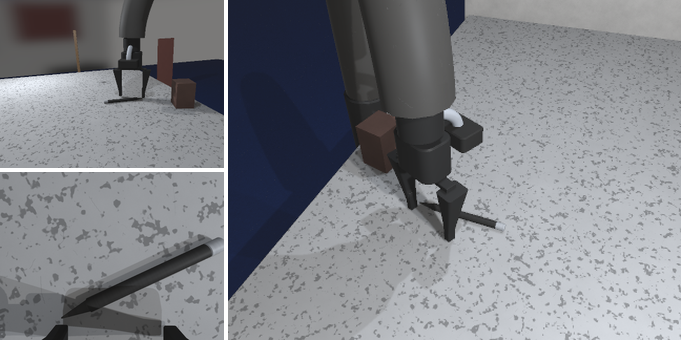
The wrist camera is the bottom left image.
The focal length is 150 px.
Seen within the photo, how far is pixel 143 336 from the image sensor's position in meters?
0.113

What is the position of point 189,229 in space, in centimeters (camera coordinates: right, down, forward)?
(5.9, -2.0, 11.3)

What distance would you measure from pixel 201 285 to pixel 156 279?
0.039 metres

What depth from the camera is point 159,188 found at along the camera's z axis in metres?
0.112

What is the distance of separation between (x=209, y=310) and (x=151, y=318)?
0.045 meters

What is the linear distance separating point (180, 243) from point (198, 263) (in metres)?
0.020

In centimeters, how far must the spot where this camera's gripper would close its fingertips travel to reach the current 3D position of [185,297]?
5.9

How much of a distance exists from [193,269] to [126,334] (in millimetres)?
71

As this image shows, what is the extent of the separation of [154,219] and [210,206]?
4.4cm

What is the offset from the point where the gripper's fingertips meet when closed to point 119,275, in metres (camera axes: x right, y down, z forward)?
(0.003, -0.041, 0.004)

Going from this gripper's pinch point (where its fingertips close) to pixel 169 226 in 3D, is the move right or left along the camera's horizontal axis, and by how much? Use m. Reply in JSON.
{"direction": "right", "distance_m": 0.041}

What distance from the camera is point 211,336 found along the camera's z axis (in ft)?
0.374

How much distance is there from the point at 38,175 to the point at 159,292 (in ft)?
0.412

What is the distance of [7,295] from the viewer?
11.1 cm

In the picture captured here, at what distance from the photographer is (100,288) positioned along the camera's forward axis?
0.112 m

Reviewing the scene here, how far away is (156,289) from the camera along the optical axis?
11.3 cm

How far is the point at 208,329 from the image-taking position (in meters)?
0.114

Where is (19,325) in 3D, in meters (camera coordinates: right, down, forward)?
(-0.069, 0.052, 0.112)

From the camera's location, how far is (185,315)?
0.113 meters

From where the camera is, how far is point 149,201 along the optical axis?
0.112 m

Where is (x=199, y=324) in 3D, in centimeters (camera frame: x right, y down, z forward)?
(6.6, 5.3, 11.4)
